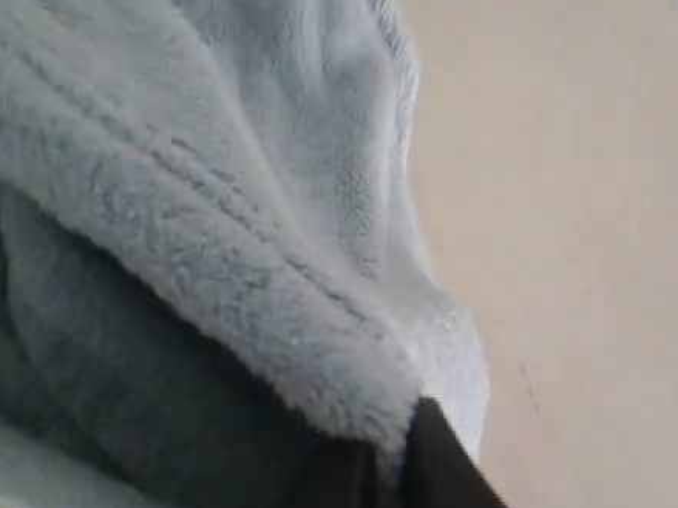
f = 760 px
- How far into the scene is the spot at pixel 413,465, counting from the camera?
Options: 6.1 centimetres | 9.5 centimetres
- 9.5 centimetres
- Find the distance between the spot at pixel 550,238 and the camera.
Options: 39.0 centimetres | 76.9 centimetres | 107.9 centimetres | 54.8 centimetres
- 39.0 centimetres
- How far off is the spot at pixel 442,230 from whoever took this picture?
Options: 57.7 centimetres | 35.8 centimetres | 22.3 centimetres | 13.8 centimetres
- 35.8 centimetres
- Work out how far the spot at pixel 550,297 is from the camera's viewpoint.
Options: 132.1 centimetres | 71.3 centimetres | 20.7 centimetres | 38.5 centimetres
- 38.5 centimetres
